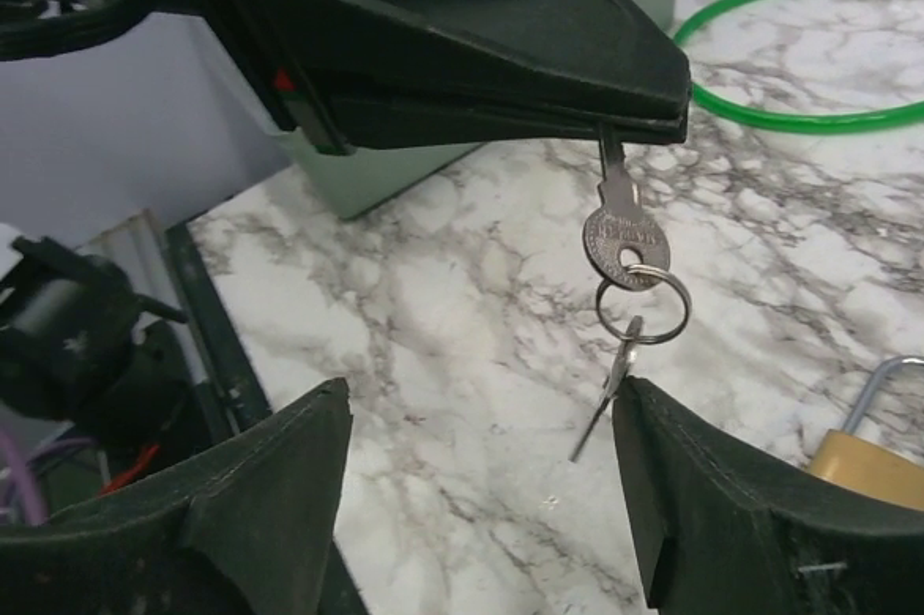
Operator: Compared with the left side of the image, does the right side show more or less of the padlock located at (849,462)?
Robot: more
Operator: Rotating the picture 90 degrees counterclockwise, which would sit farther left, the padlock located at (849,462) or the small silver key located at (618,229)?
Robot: the small silver key
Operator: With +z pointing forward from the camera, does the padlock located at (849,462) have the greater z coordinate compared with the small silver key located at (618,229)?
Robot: yes
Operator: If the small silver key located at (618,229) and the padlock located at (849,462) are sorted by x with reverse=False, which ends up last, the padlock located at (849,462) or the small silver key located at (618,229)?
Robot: the padlock
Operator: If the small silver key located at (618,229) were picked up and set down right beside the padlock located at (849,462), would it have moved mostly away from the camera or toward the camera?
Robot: away from the camera
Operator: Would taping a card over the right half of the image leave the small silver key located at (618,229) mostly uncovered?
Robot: no
